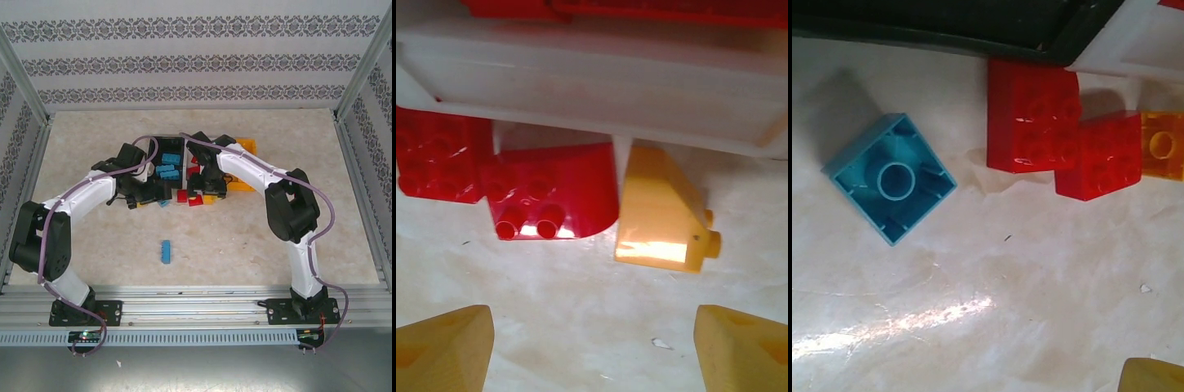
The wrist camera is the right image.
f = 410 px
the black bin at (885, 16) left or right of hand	left
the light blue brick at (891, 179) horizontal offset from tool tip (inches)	left: 0.9
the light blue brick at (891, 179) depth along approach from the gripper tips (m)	0.063
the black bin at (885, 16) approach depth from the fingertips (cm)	5.4
